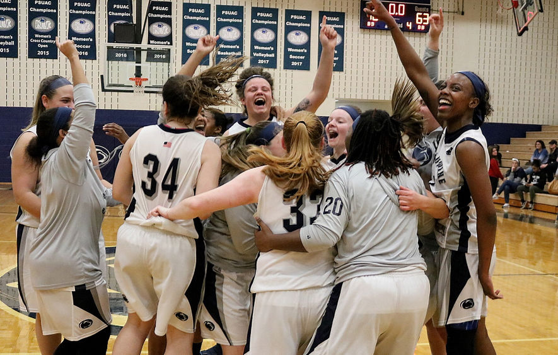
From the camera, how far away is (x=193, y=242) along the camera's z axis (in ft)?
9.02

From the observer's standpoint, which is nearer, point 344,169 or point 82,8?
point 344,169

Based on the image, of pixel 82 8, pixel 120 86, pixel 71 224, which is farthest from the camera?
pixel 82 8

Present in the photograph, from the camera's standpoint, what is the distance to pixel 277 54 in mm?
14867

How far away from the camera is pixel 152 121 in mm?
14320

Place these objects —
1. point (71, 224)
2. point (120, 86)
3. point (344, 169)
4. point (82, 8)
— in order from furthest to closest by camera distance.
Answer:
point (82, 8)
point (120, 86)
point (71, 224)
point (344, 169)

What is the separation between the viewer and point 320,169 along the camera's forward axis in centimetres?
247

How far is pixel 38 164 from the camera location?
300 centimetres

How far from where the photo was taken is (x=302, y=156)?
240 centimetres

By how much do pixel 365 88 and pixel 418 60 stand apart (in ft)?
41.0

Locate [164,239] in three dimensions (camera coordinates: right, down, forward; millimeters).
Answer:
(-555, 299, 2656)

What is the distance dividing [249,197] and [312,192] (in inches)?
10.9

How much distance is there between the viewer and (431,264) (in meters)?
3.01

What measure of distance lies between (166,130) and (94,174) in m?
0.60

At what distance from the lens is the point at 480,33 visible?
52.3 feet

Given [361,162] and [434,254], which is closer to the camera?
[361,162]

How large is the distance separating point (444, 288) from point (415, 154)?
2.84ft

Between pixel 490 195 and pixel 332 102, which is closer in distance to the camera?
pixel 490 195

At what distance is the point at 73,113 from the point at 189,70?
695 mm

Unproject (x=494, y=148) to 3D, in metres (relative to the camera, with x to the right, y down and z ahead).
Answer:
(5.53, -0.74, 14.09)

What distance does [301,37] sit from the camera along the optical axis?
14945mm

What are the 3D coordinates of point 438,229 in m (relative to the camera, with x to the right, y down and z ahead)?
(0.85, 0.28, 2.91)

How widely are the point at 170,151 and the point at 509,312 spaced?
3.95m
